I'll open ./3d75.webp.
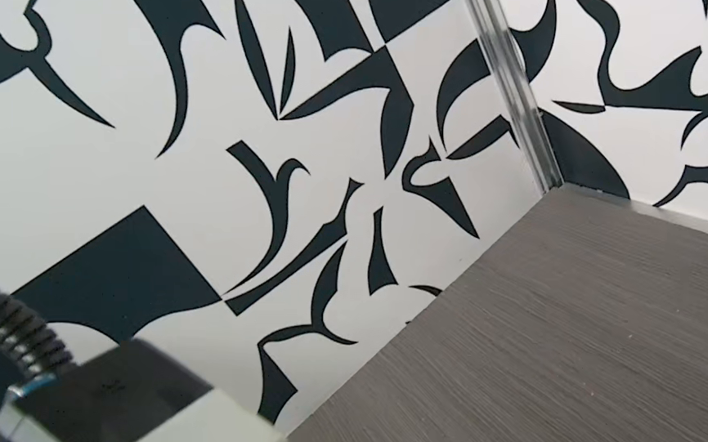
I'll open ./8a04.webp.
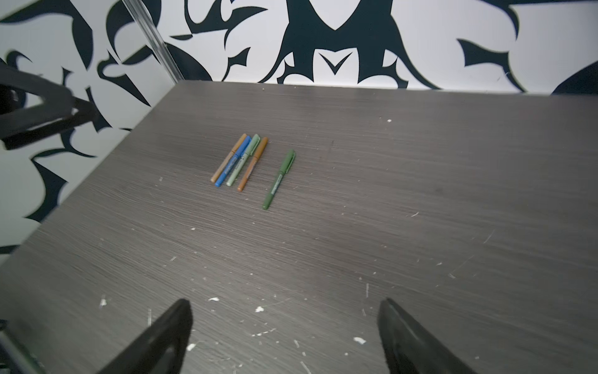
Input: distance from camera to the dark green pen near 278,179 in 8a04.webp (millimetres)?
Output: 418 mm
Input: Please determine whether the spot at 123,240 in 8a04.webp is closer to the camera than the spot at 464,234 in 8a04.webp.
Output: no
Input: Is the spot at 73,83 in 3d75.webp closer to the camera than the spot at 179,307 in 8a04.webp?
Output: no
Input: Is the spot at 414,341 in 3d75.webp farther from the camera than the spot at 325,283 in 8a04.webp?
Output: yes
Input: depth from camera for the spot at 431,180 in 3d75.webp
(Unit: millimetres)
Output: 777 mm
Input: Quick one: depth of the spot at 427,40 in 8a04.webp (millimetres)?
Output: 443 mm
